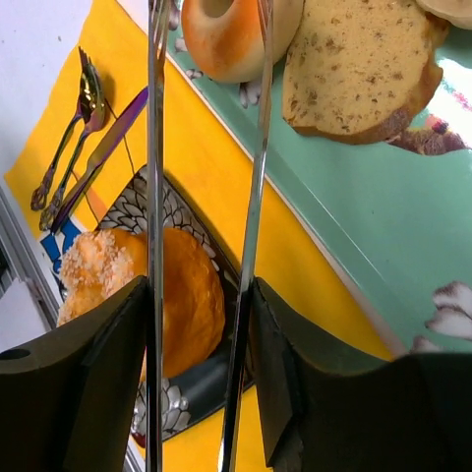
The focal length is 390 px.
the bread slice near column 361, row 73 sideways correction: right 8.8 cm
the tray near column 418, row 213 separation from fingertips: 15.3 cm
the donut near column 221, row 29 lateral offset relative to the gripper: right 0.8 cm
the donut near column 221, row 29 along-axis offset from the jaw tips: 17.2 cm
